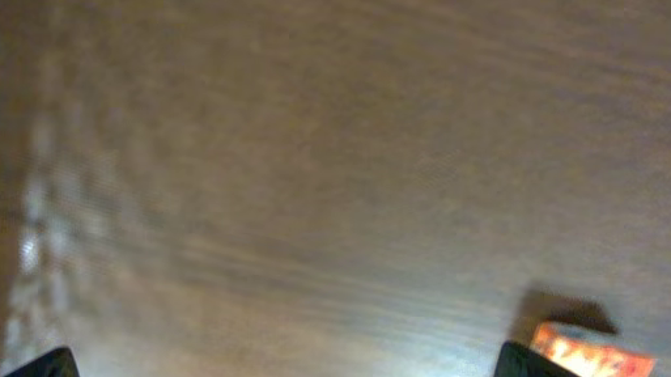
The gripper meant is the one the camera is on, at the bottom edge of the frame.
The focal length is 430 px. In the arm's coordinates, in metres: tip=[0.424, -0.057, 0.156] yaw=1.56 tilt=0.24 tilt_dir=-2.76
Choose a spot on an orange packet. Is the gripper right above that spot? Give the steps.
Orange packet: at (612, 368)
Going straight down, the gripper lands at: (315, 212)
Error right in the picture ≈ 0.168 m
Error up in the picture ≈ -0.077 m
Picture right, in the arm's axes = (cos(yaw), sin(yaw)) = (cos(1.56), sin(1.56)) = (0.011, 1.000)
Picture up, in the arm's axes = (-sin(yaw), cos(yaw)) = (-1.000, 0.011)
Move = error right × picture right + error up × picture up = 0.168 × (0.011, 1.000) + (-0.077) × (-1.000, 0.011) = (0.079, 0.167) m
New position = tip + move = (0.424, -0.057) + (0.079, 0.167) = (0.503, 0.110) m
Length of the move = √(0.079² + 0.167²) = 0.185 m
Lined up (within 0.02 m)? 0.185 ≥ 0.02, so no
